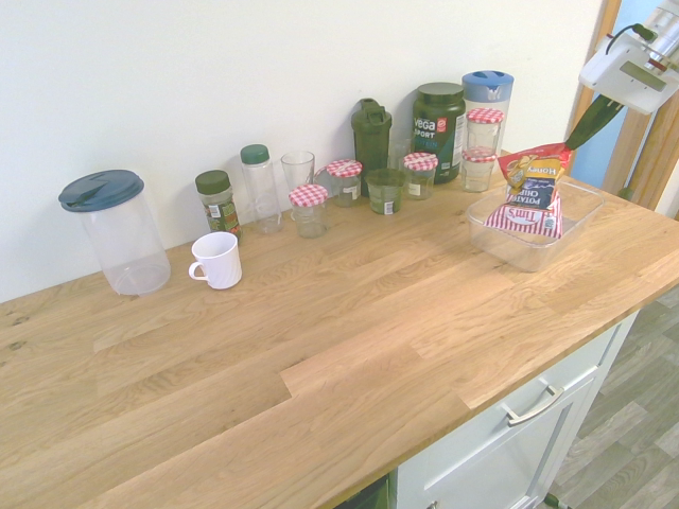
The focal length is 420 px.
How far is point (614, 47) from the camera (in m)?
0.61
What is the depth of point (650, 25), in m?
0.62
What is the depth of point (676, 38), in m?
0.60
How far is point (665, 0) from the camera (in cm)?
54.1
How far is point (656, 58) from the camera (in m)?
0.63
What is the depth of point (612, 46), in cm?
61.1
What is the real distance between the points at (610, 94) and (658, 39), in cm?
8.8
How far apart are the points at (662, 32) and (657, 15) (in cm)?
2.9
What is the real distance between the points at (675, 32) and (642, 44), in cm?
3.9
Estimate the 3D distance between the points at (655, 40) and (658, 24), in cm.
2.1
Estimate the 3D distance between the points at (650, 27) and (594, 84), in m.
0.11
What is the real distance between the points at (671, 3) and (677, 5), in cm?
0.8
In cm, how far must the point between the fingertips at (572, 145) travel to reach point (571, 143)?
0.9
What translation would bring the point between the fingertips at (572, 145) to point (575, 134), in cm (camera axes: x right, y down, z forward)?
-0.3, -1.7, -1.5
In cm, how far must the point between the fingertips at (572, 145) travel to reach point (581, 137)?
2.8
